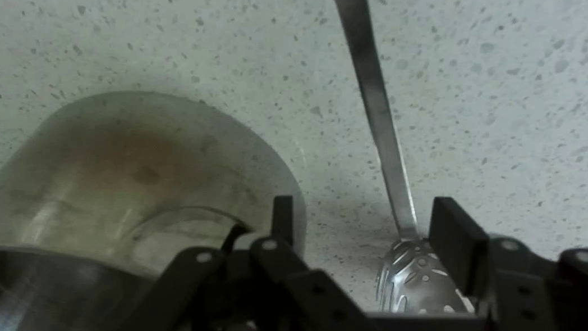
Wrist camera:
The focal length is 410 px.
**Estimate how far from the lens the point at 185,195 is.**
15.3 cm

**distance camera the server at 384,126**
20.4 cm

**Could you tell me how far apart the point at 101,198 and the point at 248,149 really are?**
7.3 cm

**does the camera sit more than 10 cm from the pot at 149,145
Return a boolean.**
True

